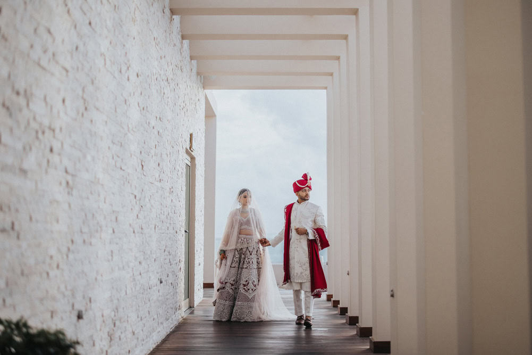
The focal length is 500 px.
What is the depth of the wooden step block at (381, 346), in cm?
471.5
